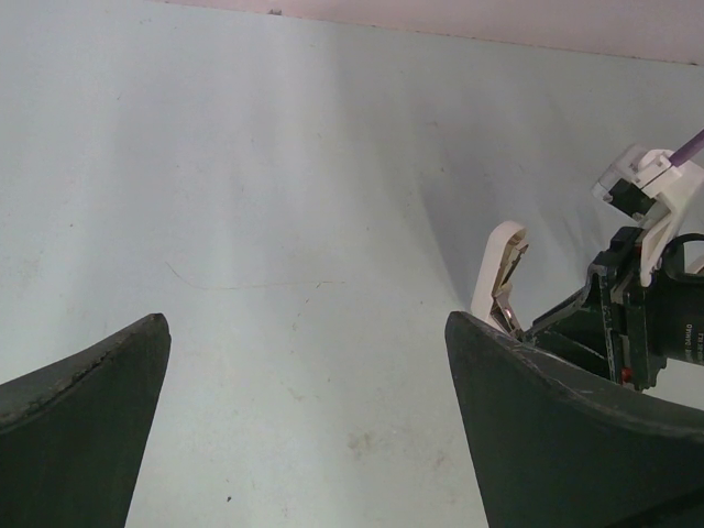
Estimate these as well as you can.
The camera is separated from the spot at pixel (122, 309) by 381 millimeters.
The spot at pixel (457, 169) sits 552 millimeters from the camera.
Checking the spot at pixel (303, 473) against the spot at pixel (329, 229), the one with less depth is the spot at pixel (303, 473).
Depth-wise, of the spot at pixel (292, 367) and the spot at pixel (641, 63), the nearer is the spot at pixel (292, 367).
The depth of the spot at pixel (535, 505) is 93 millimeters.
